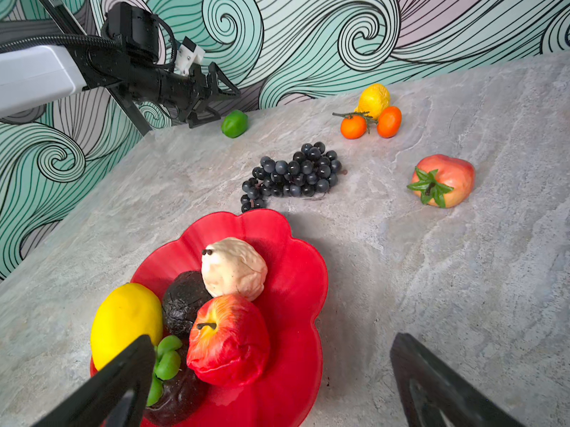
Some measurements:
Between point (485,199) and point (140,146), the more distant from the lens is point (140,146).
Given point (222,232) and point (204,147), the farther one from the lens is point (204,147).
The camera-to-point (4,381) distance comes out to 12 inches.
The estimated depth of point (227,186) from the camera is 17 inches.
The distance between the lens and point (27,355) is 13 inches.
